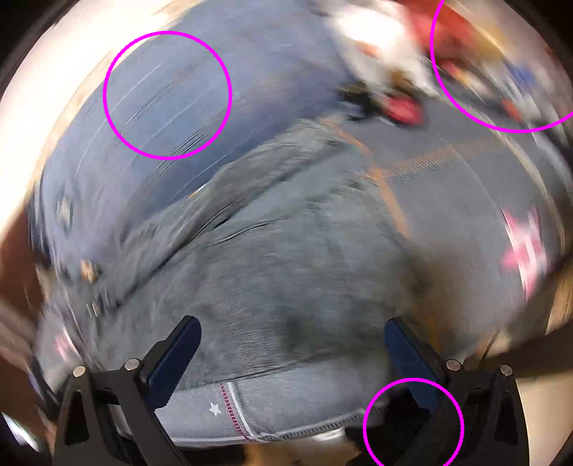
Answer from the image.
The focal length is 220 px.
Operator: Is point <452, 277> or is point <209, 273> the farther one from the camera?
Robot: point <209, 273>
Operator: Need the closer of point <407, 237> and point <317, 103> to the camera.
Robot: point <407, 237>
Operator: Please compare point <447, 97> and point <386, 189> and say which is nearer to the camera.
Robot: point <386, 189>
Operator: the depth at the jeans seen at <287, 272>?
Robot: approx. 0.199 m
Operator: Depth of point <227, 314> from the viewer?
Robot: approx. 0.196 m
